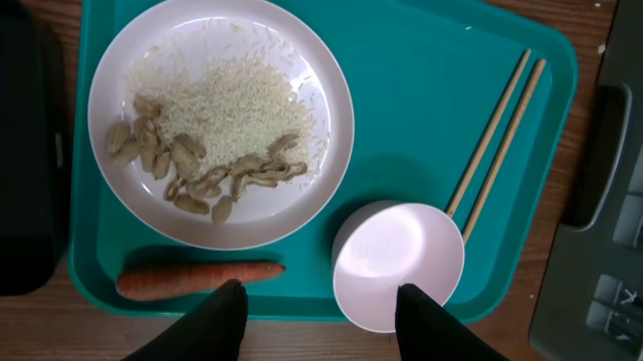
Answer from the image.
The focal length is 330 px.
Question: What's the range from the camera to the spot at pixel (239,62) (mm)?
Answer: Around 239 millimeters.

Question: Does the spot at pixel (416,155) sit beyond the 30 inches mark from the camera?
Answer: No.

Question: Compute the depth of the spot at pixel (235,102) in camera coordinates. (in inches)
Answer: Around 9.4 inches.

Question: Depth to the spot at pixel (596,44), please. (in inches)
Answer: Around 12.8 inches.

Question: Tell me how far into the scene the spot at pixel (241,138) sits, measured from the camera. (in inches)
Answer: Around 9.5 inches.

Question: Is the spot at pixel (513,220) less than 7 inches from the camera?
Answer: No.

